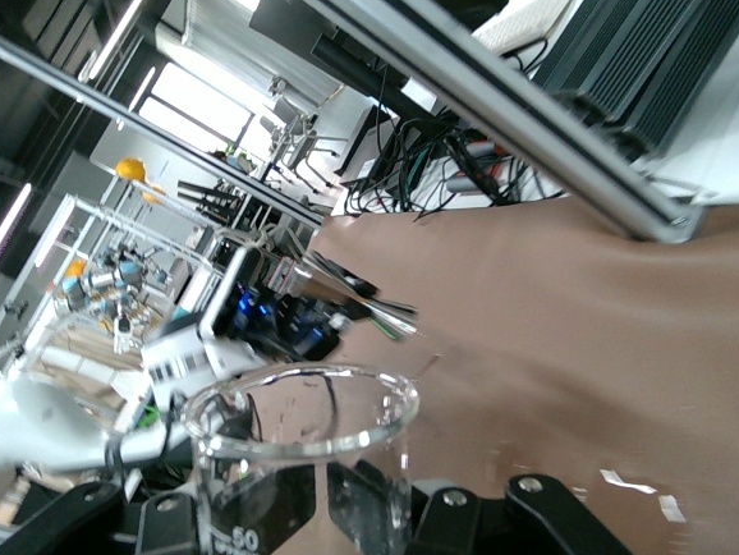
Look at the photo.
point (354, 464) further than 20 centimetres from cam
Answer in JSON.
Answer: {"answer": false}
